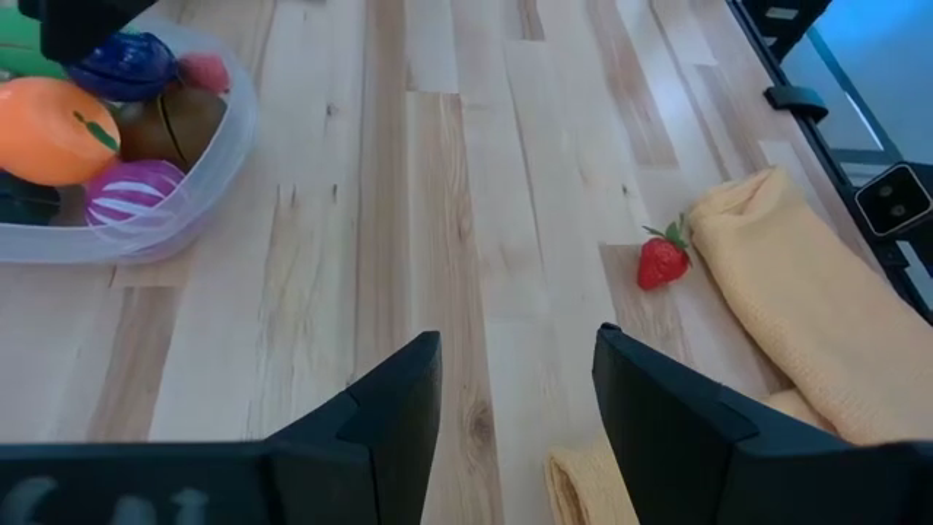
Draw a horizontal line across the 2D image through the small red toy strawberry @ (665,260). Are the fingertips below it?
Yes.
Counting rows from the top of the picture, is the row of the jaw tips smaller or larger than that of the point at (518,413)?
Smaller.
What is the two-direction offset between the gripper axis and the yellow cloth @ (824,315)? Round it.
Right: 22 centimetres / down: 8 centimetres.
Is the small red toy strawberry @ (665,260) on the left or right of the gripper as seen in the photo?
Right.
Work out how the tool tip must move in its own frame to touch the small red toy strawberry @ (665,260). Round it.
Right: 11 centimetres / down: 4 centimetres / forward: 19 centimetres.
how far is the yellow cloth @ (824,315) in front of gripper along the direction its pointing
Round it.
Approx. 18 centimetres.
